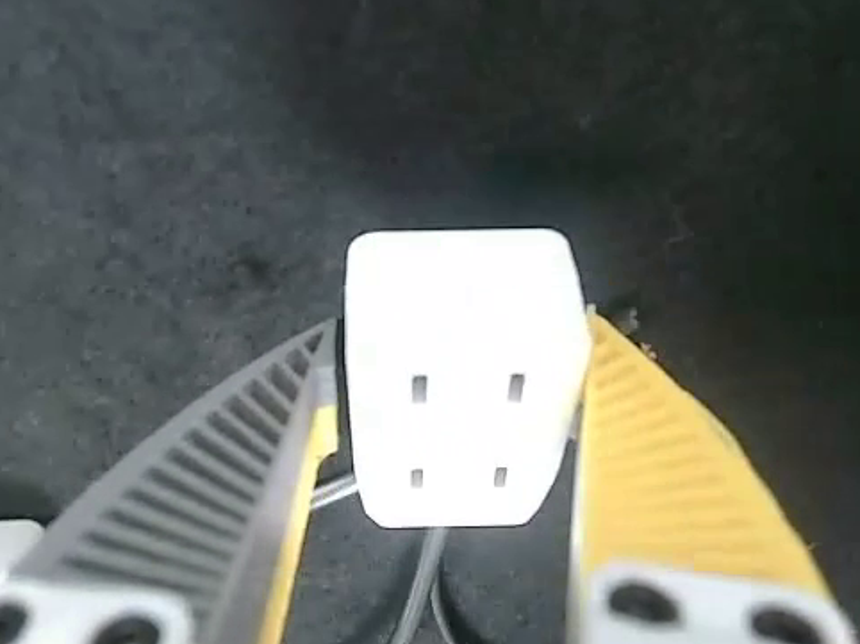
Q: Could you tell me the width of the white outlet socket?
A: 31 mm.
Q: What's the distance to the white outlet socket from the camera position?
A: 109 mm.
